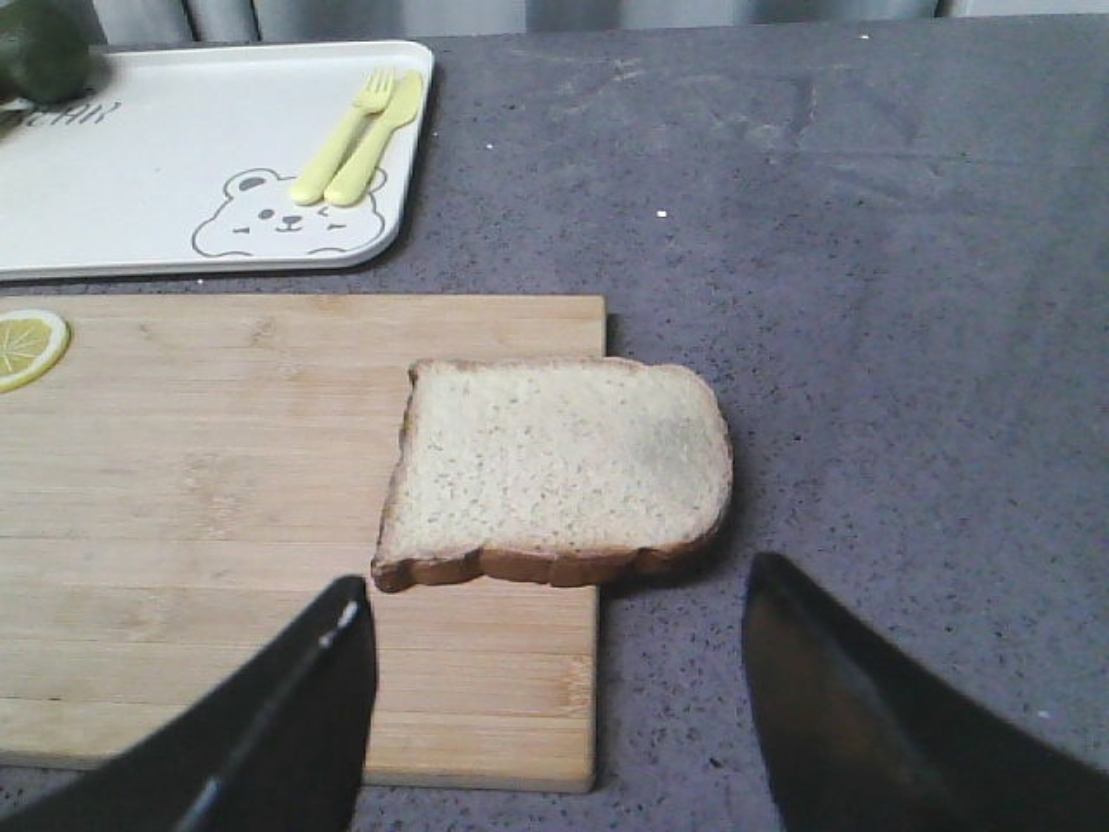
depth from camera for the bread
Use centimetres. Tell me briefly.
Close to 34.1 centimeters.
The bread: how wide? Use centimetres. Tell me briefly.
Around 13.5 centimeters, I'd say.
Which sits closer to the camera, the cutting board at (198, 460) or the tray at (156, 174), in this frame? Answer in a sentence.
That would be the cutting board.
